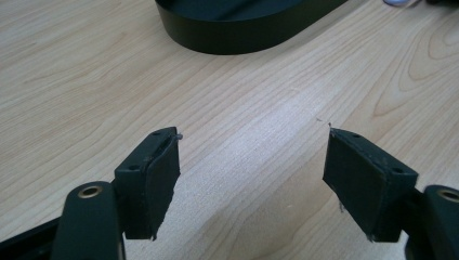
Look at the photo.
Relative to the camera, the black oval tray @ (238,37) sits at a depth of 186 mm.
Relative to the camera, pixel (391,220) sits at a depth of 69 mm.
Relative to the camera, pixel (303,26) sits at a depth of 205 mm.
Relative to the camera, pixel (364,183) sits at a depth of 75 mm.
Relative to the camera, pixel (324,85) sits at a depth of 170 mm.
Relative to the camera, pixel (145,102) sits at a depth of 178 mm.
